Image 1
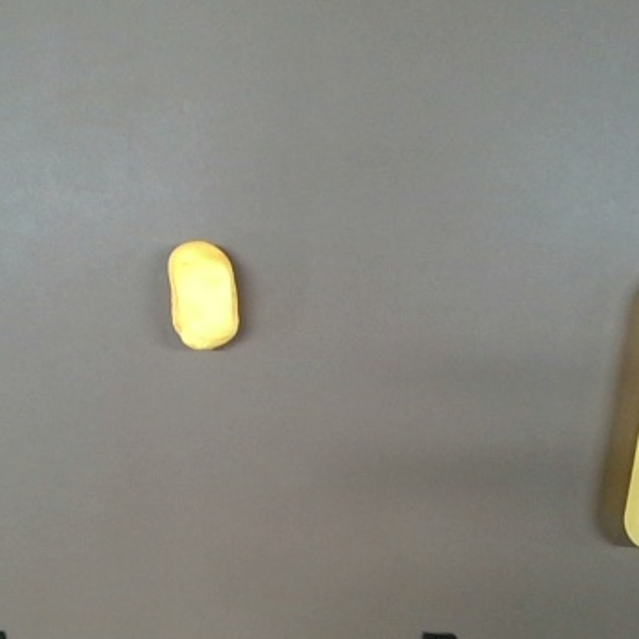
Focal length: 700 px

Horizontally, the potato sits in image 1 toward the left.
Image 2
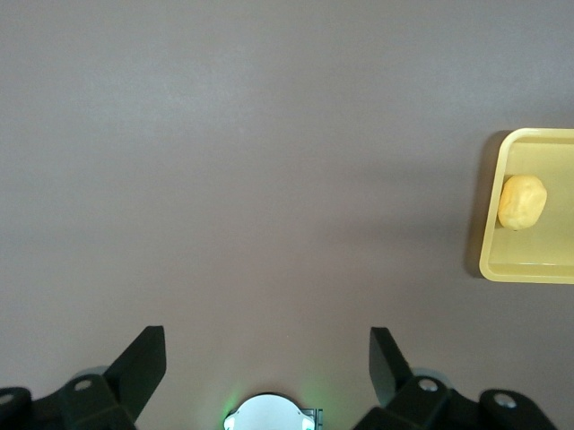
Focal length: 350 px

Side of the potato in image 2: right.
